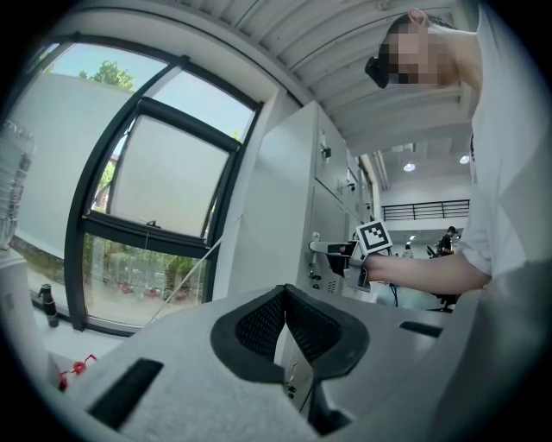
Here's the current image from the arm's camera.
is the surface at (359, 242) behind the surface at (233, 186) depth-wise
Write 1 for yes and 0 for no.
0
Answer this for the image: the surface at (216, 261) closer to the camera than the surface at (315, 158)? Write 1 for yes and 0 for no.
0
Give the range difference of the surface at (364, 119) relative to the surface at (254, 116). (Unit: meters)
~0.253 m
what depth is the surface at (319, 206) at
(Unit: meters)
~0.421 m
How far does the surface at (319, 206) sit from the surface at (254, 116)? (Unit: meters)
~1.197 m
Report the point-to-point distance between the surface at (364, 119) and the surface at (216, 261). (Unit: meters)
~2.316 m
